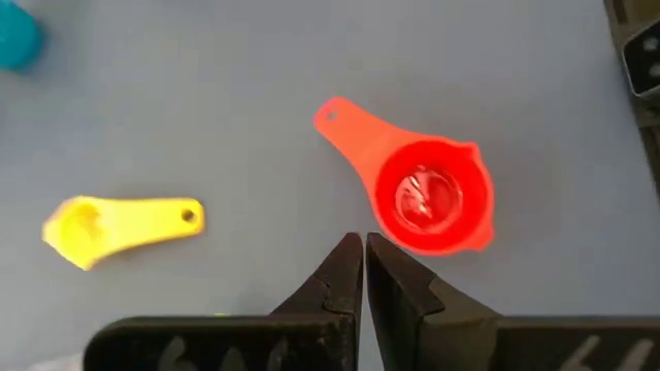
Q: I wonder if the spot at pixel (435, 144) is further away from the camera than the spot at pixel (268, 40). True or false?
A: false
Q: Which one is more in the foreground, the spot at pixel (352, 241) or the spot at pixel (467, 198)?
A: spot at pixel (352, 241)
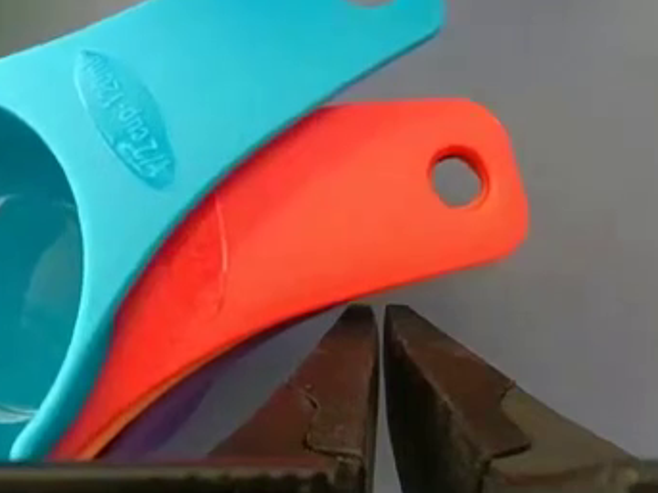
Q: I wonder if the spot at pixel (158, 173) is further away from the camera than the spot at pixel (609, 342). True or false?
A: false
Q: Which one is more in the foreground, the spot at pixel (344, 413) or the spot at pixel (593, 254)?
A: spot at pixel (344, 413)
